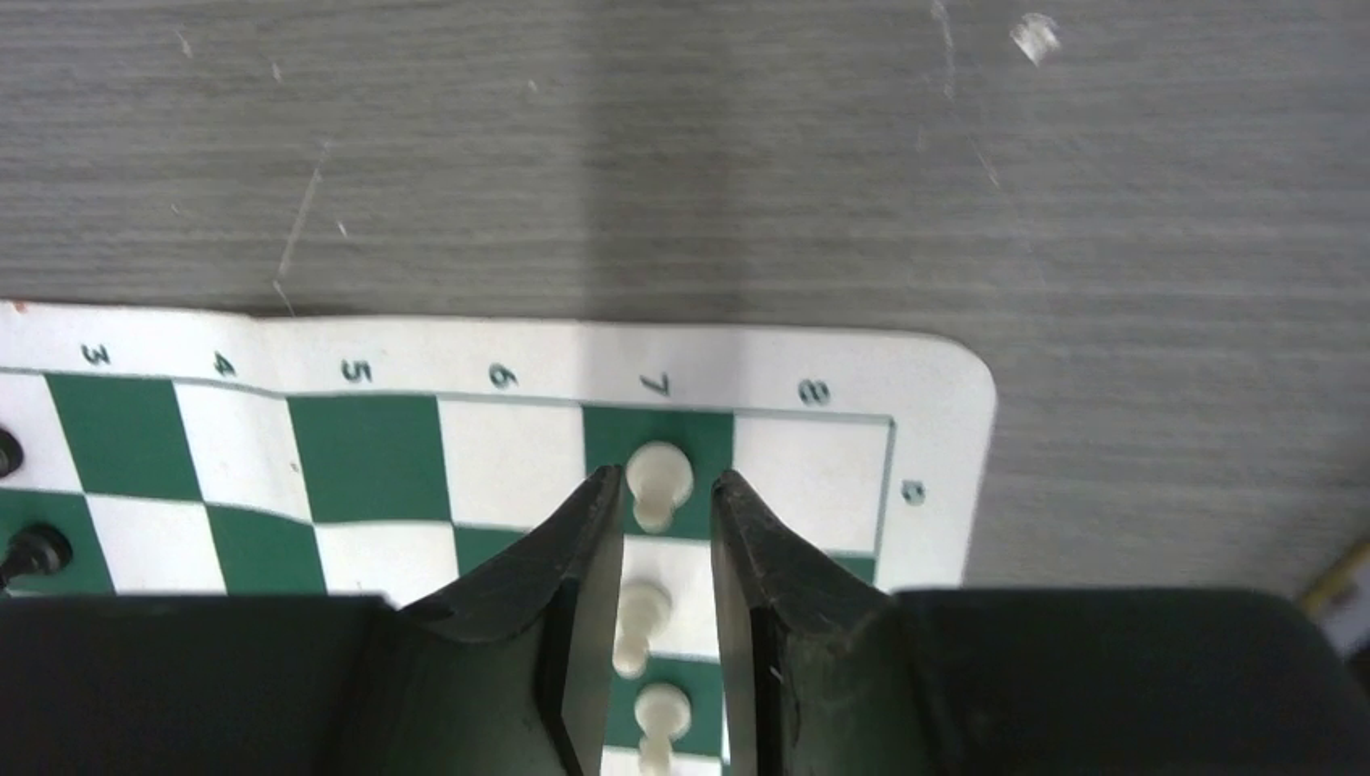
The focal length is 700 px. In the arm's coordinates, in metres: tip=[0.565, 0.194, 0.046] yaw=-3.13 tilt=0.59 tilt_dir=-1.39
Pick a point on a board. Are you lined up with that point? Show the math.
Board: at (320, 456)
Going straight down, the gripper lands at: (673, 446)
Gap right in the picture ~ -0.095 m
Gap up in the picture ~ -0.007 m
Picture right, in the arm's axes = (cos(yaw), sin(yaw)) = (cos(-3.13), sin(-3.13)) = (-1.000, -0.012)
Picture up, in the arm's axes = (-sin(yaw), cos(yaw)) = (0.012, -1.000)
Move = gap right * picture right + gap up * picture up = -0.095 * (-1.000, -0.012) + (-0.007) * (0.012, -1.000) = (0.095, 0.008) m
Target = tip + move = (0.565, 0.194) + (0.095, 0.008) = (0.660, 0.202) m
Length of the move = sqrt(0.095**2 + 0.008**2) = 0.095 m
Lined up (within 0.02 m)? 0.095 >= 0.02, so no
